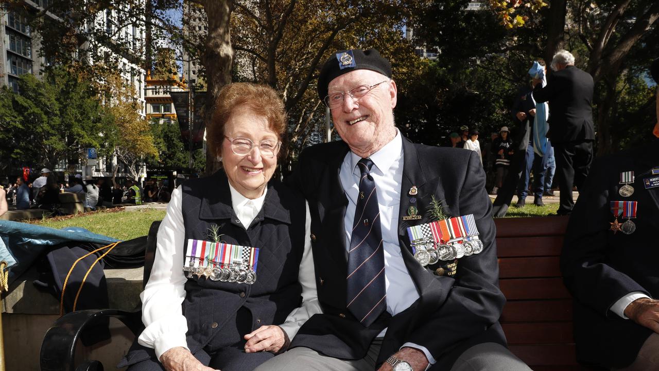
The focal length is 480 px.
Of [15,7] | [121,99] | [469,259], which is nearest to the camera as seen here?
[469,259]

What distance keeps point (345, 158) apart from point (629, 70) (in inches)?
1200

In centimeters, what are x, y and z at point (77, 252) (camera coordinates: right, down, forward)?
(-163, 43, 308)

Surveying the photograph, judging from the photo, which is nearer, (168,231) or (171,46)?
(168,231)

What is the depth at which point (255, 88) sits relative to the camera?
8.80 ft

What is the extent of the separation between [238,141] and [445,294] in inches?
51.9

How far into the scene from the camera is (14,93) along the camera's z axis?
138 ft

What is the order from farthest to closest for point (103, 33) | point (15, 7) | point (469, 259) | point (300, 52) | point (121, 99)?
point (121, 99) → point (300, 52) → point (103, 33) → point (15, 7) → point (469, 259)

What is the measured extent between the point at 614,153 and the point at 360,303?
58.5 inches

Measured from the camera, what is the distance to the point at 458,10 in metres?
18.1

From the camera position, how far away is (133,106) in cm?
1499

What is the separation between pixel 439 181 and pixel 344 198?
485mm

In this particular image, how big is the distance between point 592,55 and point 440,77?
48.2 feet

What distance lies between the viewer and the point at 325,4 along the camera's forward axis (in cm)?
1808

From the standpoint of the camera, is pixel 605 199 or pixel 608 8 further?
pixel 608 8

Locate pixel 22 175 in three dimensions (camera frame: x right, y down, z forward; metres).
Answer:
(-27.01, -0.84, 42.00)

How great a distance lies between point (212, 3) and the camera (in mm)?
9242

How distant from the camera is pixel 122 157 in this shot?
2427 inches

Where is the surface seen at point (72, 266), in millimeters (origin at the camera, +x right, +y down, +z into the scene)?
(-1597, 501, 2967)

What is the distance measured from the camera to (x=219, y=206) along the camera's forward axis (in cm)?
249

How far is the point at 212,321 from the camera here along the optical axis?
91.4 inches

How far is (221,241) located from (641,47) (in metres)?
27.4

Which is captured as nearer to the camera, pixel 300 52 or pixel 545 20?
pixel 545 20
